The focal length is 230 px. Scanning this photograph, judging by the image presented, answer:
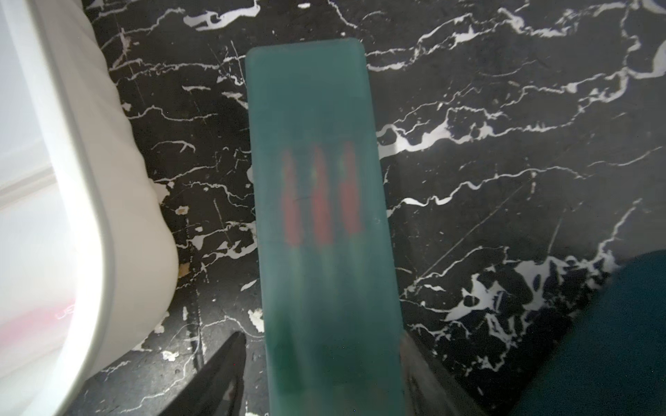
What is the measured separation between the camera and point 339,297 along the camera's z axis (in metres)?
0.113

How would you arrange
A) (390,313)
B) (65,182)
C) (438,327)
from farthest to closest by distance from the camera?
(438,327) > (390,313) > (65,182)

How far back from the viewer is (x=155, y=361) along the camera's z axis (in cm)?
12.9

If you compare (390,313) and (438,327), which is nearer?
(390,313)

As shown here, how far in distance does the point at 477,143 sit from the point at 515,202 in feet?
0.140

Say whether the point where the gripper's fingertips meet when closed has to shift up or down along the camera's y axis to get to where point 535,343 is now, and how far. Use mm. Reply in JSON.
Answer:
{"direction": "down", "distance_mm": 22}

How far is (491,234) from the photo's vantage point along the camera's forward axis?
14.5cm

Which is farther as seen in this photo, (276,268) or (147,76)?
(147,76)

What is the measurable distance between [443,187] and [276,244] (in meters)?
0.109

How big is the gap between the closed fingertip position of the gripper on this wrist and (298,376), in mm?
27

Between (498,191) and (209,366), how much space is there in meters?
0.175

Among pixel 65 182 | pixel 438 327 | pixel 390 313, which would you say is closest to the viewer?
pixel 65 182

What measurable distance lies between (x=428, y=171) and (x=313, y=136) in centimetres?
7.8

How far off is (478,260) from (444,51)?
0.433ft

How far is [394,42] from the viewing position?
15.9cm

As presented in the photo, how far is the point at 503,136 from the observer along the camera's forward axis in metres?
0.153

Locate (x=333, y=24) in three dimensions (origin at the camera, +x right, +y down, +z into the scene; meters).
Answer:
(0.007, -0.119, 0.160)

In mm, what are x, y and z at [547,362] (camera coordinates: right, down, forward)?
(129, 81, 134)

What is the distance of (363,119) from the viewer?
126mm

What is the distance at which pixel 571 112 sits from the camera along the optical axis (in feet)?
0.513

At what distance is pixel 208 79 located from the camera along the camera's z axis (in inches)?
6.01

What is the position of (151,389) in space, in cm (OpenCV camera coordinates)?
(-9.3, 9.1, 12.7)

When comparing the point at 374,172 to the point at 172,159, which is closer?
the point at 374,172

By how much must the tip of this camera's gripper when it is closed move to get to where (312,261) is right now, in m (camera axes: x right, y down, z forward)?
(-0.006, -0.027, 0.019)

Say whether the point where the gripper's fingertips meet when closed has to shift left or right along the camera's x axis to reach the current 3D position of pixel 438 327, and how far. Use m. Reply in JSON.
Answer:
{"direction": "right", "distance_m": 0.067}

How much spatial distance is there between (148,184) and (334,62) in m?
0.120

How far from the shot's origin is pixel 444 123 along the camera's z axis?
153 millimetres
